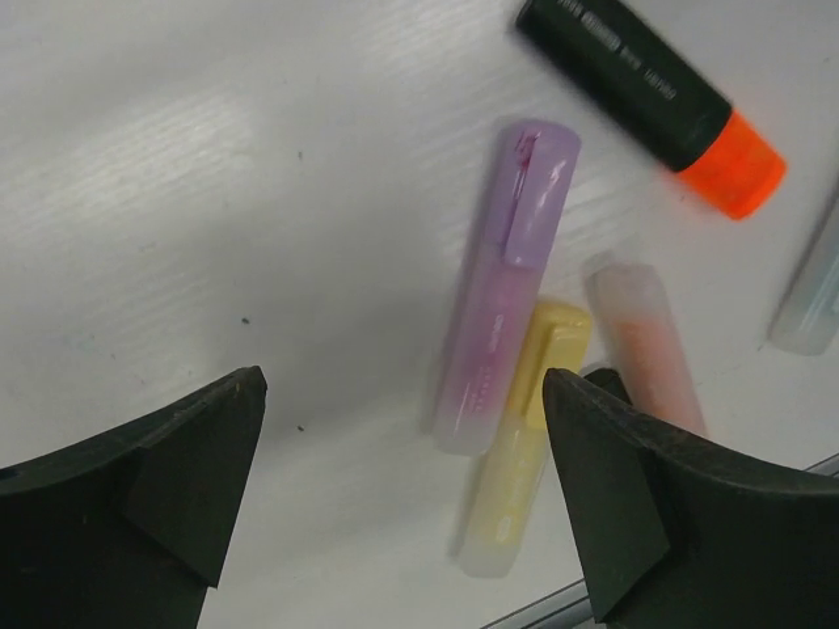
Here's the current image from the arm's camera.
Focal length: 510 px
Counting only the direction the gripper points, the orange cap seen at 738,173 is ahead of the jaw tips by 2.5in.
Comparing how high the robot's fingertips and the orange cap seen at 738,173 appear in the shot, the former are lower.
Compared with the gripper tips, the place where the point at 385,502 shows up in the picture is lower.
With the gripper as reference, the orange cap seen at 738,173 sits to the right.
